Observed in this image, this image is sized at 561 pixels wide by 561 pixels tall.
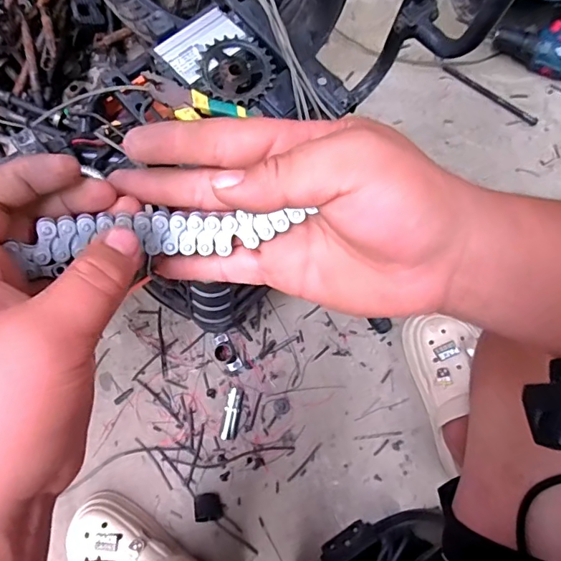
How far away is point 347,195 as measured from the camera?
0.19m

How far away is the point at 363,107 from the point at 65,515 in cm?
87.7

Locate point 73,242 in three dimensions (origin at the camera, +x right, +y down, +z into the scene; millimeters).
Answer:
(-96, -18, 217)

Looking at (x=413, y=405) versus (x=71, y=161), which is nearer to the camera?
(x=71, y=161)

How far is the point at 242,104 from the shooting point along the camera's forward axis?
542 millimetres

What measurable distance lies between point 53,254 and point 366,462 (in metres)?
0.67

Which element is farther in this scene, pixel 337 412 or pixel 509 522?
pixel 337 412

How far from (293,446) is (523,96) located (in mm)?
778

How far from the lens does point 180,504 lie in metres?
0.73

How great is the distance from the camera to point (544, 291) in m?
0.22

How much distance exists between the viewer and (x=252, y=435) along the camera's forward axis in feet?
2.50

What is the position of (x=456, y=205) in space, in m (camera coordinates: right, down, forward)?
(0.072, -0.030, 0.200)

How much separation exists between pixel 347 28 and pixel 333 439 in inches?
30.23

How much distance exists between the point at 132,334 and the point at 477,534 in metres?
0.58

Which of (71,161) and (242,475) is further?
(242,475)

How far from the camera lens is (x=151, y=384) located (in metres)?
0.77

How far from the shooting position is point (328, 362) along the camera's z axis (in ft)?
2.60

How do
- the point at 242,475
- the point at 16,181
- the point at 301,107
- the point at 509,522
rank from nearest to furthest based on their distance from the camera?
the point at 16,181 < the point at 509,522 < the point at 301,107 < the point at 242,475

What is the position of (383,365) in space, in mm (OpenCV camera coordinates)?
(170, 141, 802)

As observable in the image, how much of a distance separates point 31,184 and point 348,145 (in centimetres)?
13.6

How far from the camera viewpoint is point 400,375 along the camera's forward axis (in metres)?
0.80

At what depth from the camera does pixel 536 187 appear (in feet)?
3.01

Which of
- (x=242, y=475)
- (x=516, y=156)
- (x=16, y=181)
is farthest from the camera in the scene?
(x=516, y=156)
